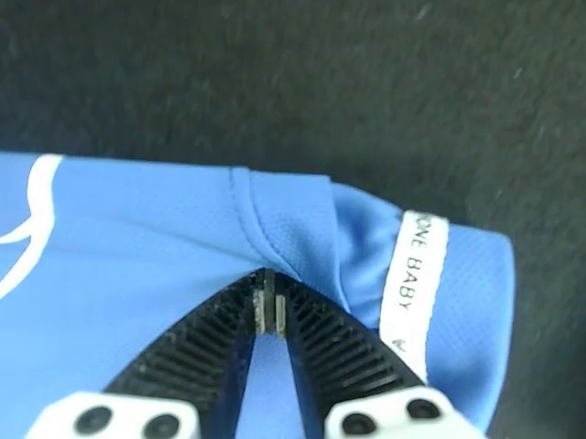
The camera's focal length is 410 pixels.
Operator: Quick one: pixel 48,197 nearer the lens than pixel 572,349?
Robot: yes
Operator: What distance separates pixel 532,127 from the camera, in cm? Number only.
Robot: 11.6
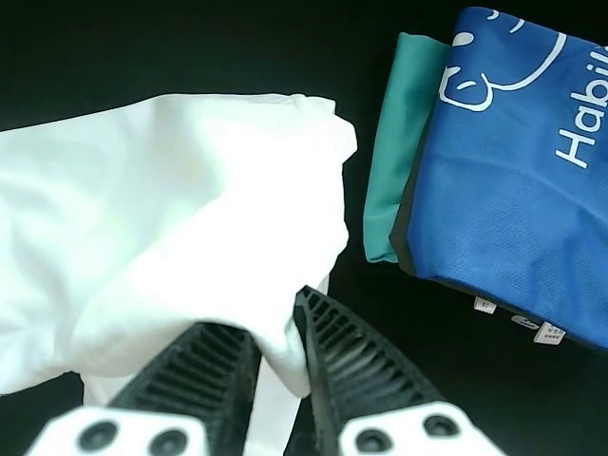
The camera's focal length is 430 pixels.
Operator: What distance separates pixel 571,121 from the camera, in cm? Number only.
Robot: 22.7
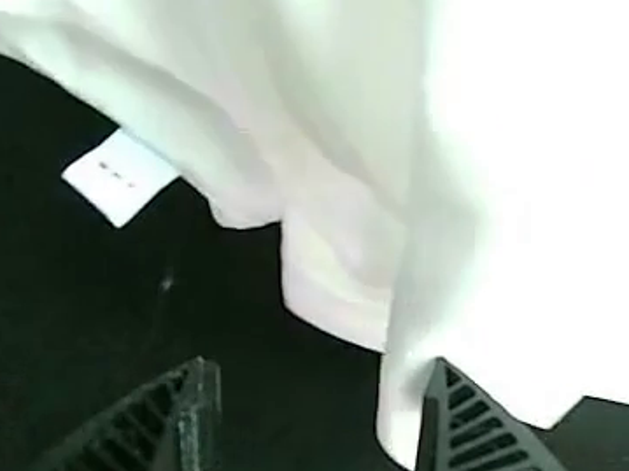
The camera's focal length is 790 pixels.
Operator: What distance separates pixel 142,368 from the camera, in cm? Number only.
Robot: 18.7
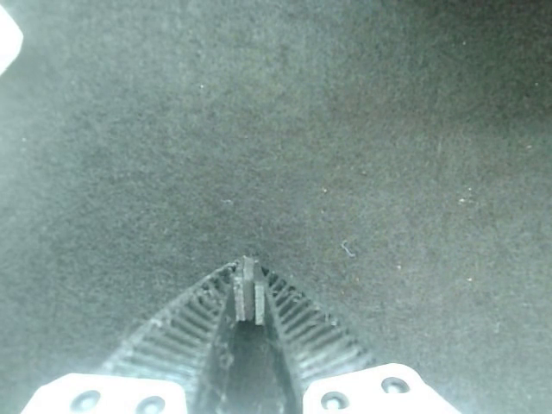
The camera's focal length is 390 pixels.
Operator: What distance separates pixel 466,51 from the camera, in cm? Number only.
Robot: 13.4
